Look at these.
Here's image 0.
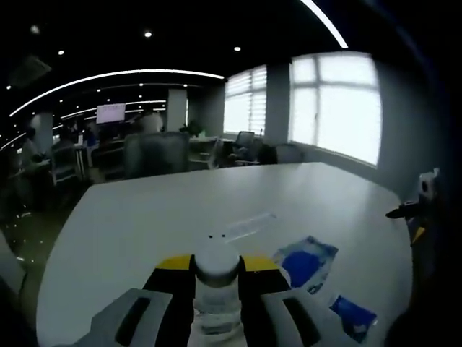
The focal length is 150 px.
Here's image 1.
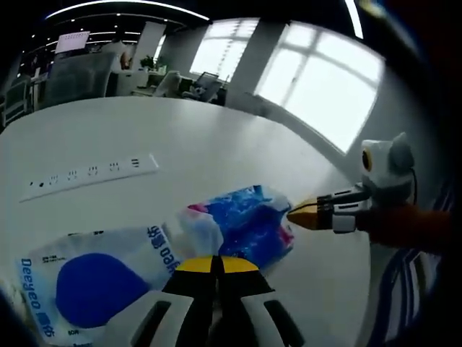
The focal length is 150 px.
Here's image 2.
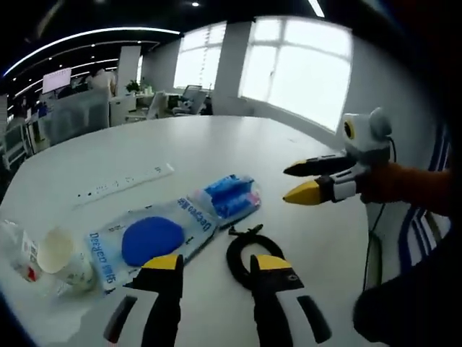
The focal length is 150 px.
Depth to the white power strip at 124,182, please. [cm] 32.2cm
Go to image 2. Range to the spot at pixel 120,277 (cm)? 14.4cm
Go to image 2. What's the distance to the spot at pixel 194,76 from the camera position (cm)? 307.6cm
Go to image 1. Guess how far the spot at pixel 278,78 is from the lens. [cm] 195.8cm
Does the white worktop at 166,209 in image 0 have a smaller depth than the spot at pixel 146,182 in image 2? No
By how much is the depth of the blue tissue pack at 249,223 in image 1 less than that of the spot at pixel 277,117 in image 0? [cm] 271.1cm
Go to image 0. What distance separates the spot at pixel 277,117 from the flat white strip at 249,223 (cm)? 300.9cm
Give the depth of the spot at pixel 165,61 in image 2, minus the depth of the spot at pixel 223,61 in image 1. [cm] 77.7cm
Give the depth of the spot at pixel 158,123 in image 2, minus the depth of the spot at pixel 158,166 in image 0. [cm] -20.0cm
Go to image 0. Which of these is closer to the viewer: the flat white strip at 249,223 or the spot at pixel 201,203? The flat white strip at 249,223
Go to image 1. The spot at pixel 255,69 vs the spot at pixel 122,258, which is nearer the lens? The spot at pixel 122,258
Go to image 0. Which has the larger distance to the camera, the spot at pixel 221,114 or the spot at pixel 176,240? The spot at pixel 221,114
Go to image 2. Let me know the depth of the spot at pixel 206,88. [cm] 297.5cm
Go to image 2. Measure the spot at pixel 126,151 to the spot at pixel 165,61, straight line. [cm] 495.2cm
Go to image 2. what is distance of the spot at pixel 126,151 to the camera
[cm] 44.3cm
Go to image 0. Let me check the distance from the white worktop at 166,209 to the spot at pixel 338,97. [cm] 274.6cm
